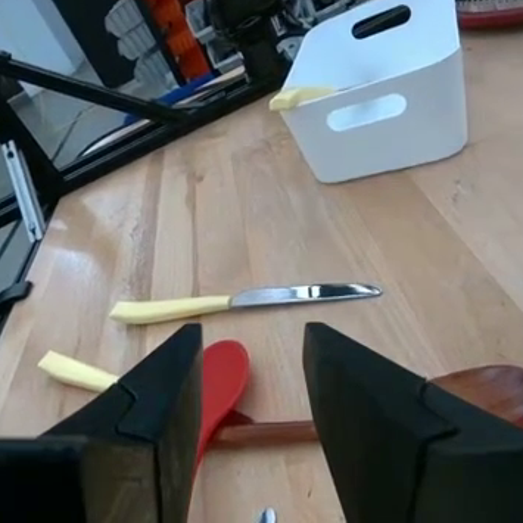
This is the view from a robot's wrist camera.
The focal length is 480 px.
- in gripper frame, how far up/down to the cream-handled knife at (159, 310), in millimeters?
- Down 118 millimeters.
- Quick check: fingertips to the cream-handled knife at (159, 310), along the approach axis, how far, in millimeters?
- 253 millimeters.
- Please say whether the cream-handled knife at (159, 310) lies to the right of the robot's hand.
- No.
